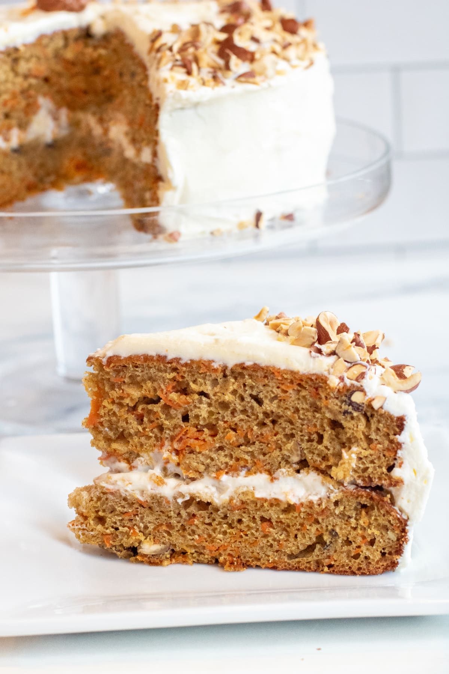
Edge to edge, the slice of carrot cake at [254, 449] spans 3.1 inches.
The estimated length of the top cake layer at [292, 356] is 3.9 inches.
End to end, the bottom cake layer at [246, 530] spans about 4.1 inches.
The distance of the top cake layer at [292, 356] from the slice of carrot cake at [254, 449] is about 1.3 inches.
